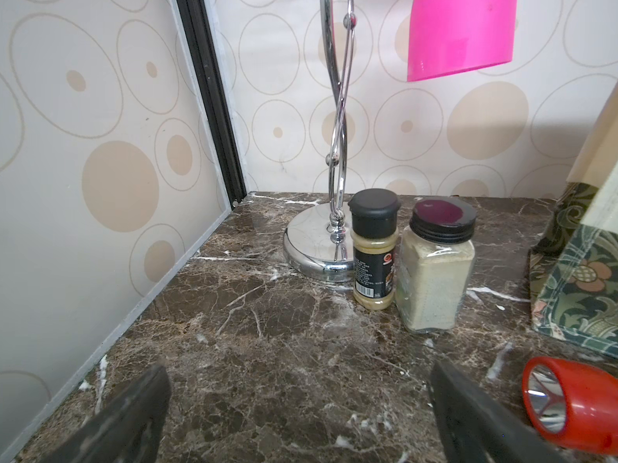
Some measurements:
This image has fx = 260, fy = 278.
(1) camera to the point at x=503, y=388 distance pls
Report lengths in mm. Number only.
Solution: 196
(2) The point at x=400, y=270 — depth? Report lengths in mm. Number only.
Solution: 231
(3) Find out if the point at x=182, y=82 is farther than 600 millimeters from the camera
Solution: No.
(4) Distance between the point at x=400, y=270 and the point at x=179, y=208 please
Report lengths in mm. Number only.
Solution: 343
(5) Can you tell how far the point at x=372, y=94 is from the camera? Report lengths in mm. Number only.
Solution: 419
